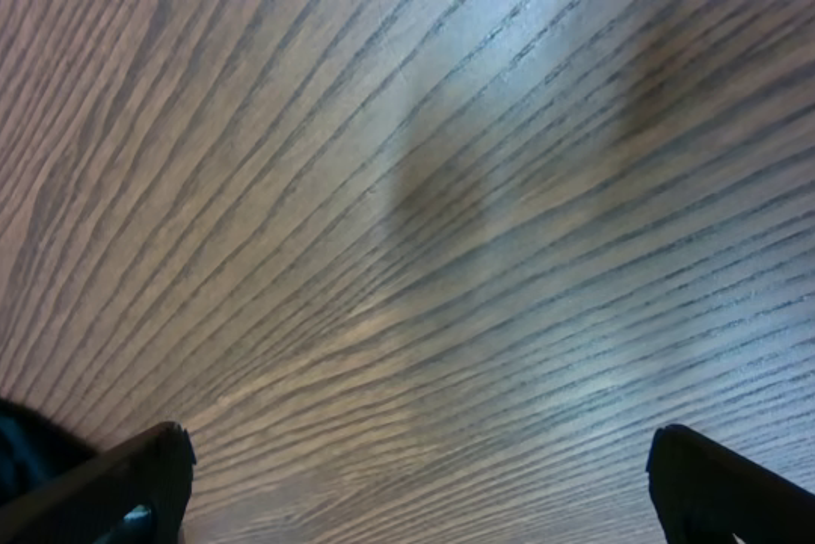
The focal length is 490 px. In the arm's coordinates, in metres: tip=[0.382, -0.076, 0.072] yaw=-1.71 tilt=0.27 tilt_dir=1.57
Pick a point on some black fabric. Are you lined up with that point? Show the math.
Black fabric: at (6, 451)
Where the gripper would land: (484, 271)
Offset right in the picture ≈ -0.284 m
Offset up in the picture ≈ -0.160 m
Picture right, in the arm's axes = (cos(yaw), sin(yaw)) = (cos(-1.71), sin(-1.71)) = (-0.139, -0.990)
Picture up, in the arm's axes = (-sin(yaw), cos(yaw)) = (0.990, -0.139)
Move = offset right · picture right + offset up · picture up = -0.284 · (-0.139, -0.990) + (-0.160) · (0.990, -0.139) = (-0.119, 0.303) m
New position = tip + move = (0.382, -0.076) + (-0.119, 0.303) = (0.263, 0.227) m
Length of the move = √((-0.119)² + 0.303²) = 0.326 m
Lined up (within 0.02 m)? 0.326 ≥ 0.02, so no
